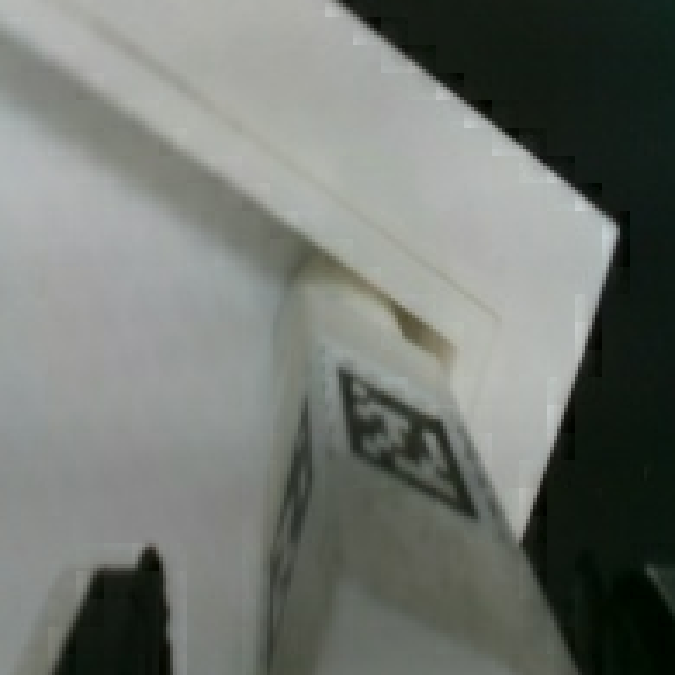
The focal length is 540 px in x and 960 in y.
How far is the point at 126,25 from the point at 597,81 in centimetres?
11.4

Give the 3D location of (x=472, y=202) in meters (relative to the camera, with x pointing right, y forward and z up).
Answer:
(0.028, 0.115, 0.016)

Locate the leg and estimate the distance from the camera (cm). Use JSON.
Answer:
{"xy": [406, 455], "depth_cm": 8.2}

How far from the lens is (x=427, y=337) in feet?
0.402

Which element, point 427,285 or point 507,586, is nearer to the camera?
point 507,586

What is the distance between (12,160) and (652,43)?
0.161m

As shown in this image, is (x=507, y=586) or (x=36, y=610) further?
(x=36, y=610)

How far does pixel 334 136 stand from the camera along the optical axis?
0.360ft

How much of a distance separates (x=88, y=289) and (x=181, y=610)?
58mm

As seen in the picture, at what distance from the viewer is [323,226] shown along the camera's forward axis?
0.114m

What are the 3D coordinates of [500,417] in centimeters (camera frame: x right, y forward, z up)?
(3.7, 12.4, -1.0)

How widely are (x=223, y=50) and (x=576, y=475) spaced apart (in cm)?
12.2

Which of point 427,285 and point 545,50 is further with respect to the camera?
point 545,50

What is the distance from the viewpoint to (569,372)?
0.124 metres

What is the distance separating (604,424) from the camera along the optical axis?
0.160 metres

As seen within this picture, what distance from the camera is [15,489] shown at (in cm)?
14.8

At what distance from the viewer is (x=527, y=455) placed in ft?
0.415

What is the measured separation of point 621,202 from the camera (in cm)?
14.8
